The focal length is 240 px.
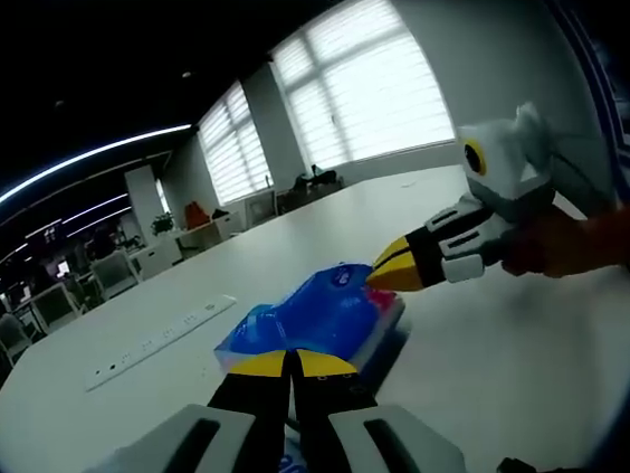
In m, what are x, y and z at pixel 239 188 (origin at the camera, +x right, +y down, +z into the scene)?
(-1.229, -0.793, 3.682)

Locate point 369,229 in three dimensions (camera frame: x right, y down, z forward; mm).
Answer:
(126, -16, 541)

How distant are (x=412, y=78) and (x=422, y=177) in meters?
1.177

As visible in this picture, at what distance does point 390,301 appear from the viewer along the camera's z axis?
18.6 centimetres

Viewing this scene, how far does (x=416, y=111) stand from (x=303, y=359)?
219.0 centimetres

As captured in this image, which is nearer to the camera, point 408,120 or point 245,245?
point 245,245

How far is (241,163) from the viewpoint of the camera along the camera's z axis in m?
3.445

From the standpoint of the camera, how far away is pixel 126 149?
314.1cm

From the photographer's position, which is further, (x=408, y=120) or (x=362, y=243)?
(x=408, y=120)

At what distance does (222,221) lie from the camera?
9.856 ft

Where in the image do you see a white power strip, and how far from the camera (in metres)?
(156, 346), 0.264 metres

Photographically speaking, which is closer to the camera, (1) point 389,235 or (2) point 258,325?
(2) point 258,325

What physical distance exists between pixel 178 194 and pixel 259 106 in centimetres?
329.7

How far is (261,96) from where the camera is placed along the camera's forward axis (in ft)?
8.817

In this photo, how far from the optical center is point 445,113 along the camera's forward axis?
1.567 metres

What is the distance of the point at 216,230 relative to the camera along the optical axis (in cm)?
296.2

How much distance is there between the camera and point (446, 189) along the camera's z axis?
0.714m

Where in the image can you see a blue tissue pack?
[318, 312]

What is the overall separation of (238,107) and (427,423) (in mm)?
3800

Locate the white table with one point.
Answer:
(503,348)
